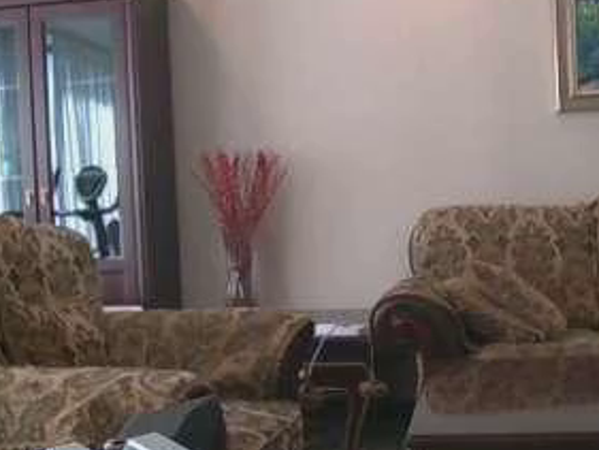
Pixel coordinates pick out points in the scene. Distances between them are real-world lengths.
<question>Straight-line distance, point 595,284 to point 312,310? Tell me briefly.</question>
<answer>Best guess: 4.1 feet.</answer>
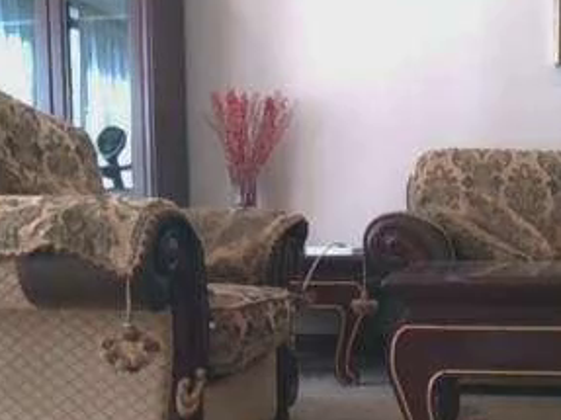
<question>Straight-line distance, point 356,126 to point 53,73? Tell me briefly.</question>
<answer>Best guess: 4.5 feet.</answer>
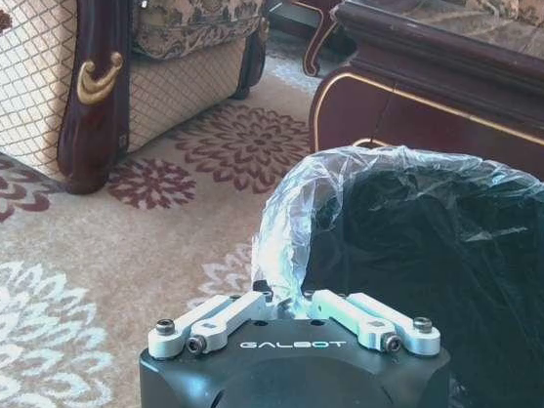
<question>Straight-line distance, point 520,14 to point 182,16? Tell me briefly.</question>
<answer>Best guess: 5.9 feet.</answer>
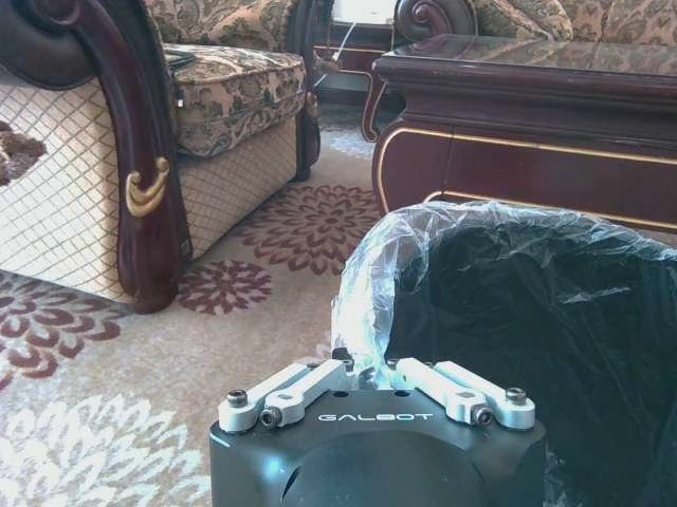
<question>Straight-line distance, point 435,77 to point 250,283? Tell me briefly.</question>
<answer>Best guess: 2.0 feet.</answer>
